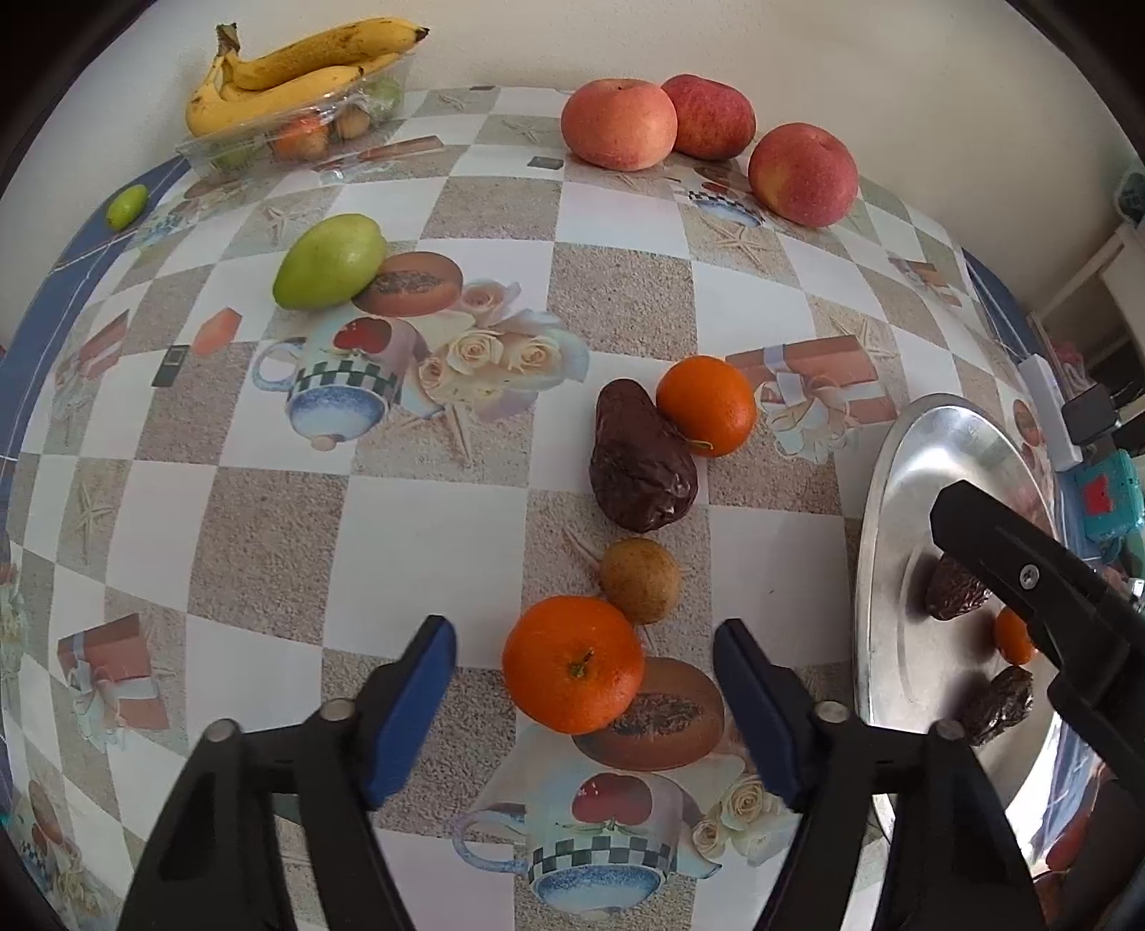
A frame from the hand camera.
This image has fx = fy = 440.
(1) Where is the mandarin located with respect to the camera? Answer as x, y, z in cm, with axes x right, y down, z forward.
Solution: (-0.2, 4.1, 10.8)
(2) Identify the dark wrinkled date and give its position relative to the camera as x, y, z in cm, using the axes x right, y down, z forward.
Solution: (1.8, -1.1, 13.1)
